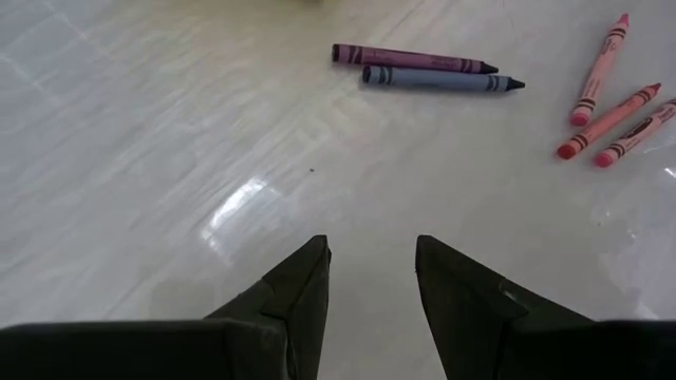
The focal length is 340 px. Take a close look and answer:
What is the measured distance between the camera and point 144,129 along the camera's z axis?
0.488ft

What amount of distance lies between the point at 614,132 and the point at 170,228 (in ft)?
0.808

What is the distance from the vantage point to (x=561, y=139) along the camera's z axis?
19.3 centimetres

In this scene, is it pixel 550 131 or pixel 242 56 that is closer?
pixel 242 56

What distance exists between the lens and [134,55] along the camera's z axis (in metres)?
0.155

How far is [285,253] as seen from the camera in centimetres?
14.9

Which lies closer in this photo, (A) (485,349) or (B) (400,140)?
(A) (485,349)

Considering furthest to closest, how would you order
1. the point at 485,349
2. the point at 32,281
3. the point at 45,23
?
the point at 45,23
the point at 32,281
the point at 485,349

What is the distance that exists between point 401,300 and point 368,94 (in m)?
0.102

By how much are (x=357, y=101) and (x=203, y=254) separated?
0.102 metres

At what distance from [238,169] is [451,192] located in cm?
10.4

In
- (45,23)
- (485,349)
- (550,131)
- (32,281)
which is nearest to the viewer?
(485,349)

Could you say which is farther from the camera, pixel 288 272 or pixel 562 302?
pixel 562 302

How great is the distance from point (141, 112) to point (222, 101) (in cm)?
3.5

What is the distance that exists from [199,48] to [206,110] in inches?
1.27

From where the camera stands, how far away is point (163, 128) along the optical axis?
0.150m

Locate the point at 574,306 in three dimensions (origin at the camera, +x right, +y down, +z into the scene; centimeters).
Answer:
(11.8, 5.8, 17.2)

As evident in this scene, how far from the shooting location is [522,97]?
0.193 meters

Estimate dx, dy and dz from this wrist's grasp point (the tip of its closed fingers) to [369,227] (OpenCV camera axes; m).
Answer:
(0.003, -0.003, 0.050)

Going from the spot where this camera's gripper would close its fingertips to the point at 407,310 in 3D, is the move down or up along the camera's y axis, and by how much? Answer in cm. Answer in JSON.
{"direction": "down", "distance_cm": 3.4}

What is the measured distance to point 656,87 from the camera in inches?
8.19

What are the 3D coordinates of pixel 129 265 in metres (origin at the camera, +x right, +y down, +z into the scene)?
(-0.085, 0.029, 0.136)

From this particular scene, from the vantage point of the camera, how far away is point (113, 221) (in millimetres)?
139

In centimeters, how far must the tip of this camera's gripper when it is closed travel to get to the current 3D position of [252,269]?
6.1

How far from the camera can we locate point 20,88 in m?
0.142

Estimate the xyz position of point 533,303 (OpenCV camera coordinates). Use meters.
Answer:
(0.036, 0.021, 0.064)

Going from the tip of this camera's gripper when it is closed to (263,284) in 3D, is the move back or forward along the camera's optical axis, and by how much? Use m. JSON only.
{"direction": "back", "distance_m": 0.036}
